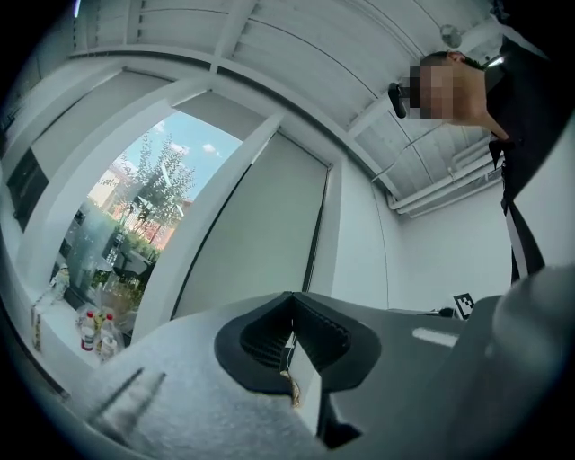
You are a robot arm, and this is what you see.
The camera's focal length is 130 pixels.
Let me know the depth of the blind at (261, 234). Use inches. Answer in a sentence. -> The blind at (261, 234) appears at a camera distance of 34.1 in.
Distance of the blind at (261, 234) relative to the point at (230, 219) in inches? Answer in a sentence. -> From the point at (230, 219) to the blind at (261, 234) it is 8.5 in.
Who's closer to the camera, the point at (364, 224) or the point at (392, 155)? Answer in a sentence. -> Of the point at (364, 224) and the point at (392, 155), the lower depth value goes to the point at (364, 224).
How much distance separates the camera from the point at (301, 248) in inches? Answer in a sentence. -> From the lens, the point at (301, 248) is about 38.9 in away.
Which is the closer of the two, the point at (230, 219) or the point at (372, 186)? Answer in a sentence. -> Weighing the point at (230, 219) against the point at (372, 186) for camera distance, the nearer is the point at (230, 219).
